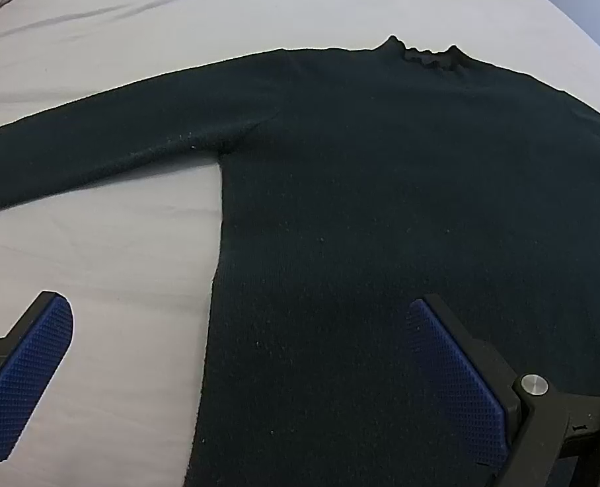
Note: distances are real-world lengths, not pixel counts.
the spot at <275, 283> distance from the spot at <178, 482> ... 0.139 metres
the spot at <238, 451> distance from the spot at <148, 23> ... 0.589 metres
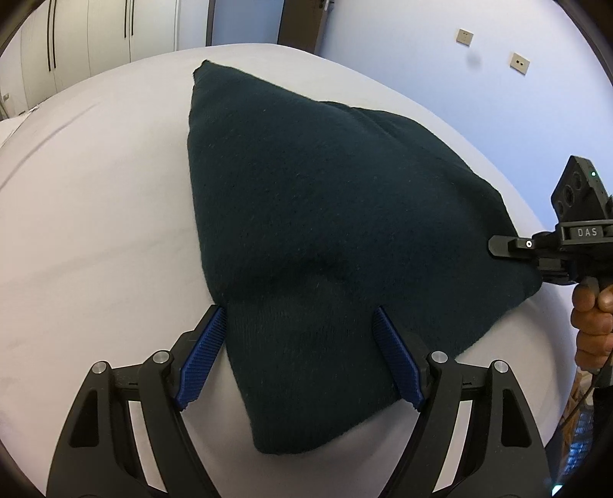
the spot at <259, 369> distance from the spot at <390, 344> ... 0.060 metres
the spot at <457, 94> distance from the spot at <400, 355> ... 1.477 metres
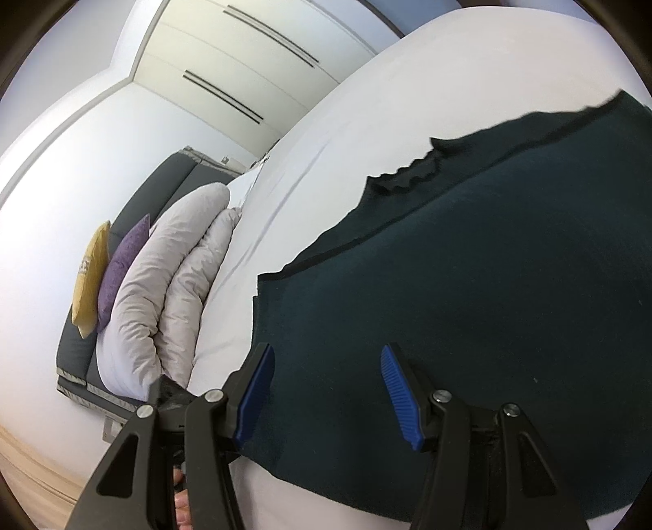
the spot at <461, 336> distance from the spot at <233, 137> ... 2.808 metres
the spot at <247, 325> distance from the spot at <481, 153> ... 0.428 metres
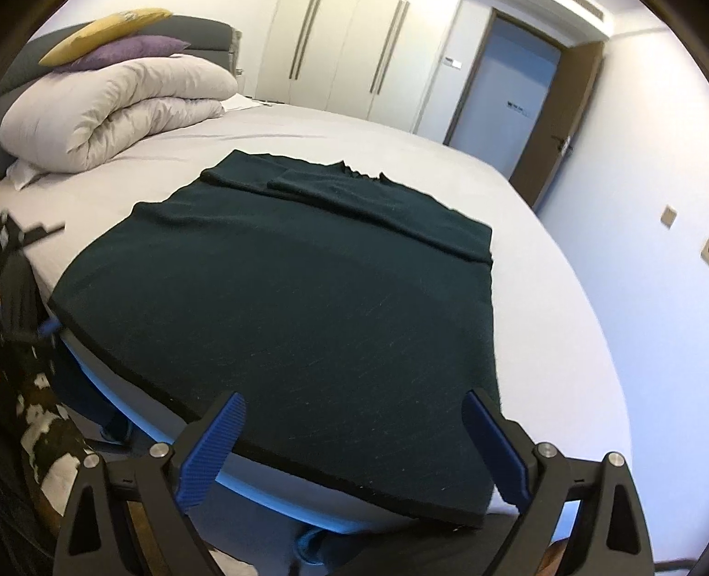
the spot at <263, 85> distance from the spot at <541, 131> ... 2.794 metres
the spot at <342, 478> distance from the spot at <291, 86> ... 2.959 metres
